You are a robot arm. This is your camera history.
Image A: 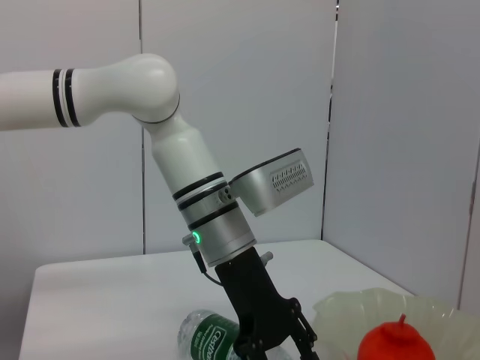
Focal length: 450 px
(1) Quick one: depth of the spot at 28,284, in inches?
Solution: 33.9 inches
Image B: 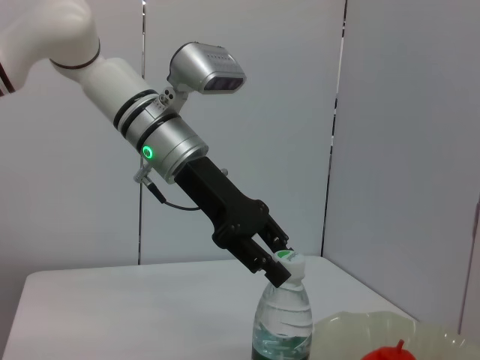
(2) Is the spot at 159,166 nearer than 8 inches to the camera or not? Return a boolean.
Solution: false
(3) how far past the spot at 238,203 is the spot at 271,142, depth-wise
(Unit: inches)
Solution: 19.7 inches
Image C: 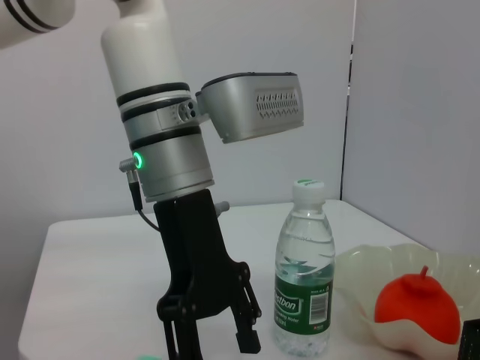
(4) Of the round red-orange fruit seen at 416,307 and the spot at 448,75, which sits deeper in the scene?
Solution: the spot at 448,75
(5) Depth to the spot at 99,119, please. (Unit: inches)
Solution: 32.9 inches
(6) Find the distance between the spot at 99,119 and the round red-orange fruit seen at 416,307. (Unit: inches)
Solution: 24.5 inches
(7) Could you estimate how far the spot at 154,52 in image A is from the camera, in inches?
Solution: 33.7 inches
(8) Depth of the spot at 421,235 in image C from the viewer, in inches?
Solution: 30.3 inches
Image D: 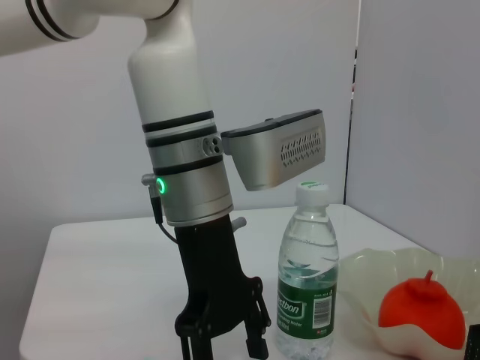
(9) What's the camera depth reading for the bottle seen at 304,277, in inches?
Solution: 17.3 inches
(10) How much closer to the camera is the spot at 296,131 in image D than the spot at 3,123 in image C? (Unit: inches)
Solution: 16.3 inches
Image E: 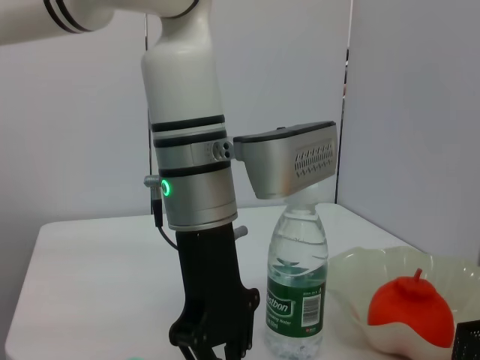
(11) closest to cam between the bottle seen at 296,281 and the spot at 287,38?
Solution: the bottle seen at 296,281
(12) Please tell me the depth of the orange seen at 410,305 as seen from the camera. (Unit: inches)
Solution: 18.4 inches
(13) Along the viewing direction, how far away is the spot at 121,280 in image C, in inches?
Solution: 24.6 inches
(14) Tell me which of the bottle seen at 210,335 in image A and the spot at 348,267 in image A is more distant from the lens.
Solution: the spot at 348,267 in image A
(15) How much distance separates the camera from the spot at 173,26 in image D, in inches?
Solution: 13.7 inches
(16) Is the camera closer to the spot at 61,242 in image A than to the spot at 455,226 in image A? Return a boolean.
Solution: false
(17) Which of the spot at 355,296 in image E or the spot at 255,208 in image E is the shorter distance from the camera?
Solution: the spot at 355,296 in image E
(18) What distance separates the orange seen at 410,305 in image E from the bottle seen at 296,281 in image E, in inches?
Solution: 5.0 inches
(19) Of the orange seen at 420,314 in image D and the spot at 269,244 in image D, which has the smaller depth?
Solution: the orange seen at 420,314 in image D
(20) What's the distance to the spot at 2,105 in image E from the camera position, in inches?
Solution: 30.7 inches
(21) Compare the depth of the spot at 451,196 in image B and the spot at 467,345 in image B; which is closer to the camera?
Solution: the spot at 467,345 in image B
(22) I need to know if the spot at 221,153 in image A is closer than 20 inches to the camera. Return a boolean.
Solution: false
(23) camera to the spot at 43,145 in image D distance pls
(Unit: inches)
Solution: 32.2 inches
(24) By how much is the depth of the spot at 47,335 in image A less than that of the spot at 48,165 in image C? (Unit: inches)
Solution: 8.6 inches
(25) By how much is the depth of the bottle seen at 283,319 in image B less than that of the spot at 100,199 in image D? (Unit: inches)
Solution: 16.5 inches
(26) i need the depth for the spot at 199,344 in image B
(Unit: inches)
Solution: 24.6 inches
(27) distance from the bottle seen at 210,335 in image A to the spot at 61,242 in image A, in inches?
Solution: 18.9 inches
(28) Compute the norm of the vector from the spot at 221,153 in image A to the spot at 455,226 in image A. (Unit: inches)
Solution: 18.1 inches
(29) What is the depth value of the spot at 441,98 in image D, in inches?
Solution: 27.9 inches
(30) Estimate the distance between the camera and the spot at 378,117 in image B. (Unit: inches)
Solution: 32.9 inches
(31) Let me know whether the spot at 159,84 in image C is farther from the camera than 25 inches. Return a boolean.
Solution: false
